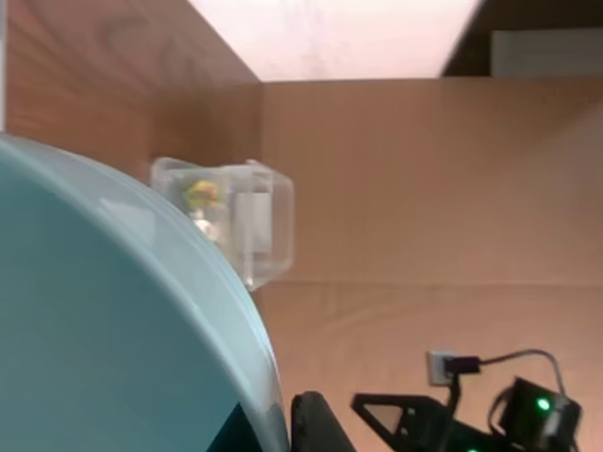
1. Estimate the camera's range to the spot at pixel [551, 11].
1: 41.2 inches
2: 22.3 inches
1
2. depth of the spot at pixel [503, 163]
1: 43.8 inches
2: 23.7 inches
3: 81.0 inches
1
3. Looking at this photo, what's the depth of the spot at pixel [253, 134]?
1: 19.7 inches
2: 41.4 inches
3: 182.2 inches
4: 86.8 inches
2
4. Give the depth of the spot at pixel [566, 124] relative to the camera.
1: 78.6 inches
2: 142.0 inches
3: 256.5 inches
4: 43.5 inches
4
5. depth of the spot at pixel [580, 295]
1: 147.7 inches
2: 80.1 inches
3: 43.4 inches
3
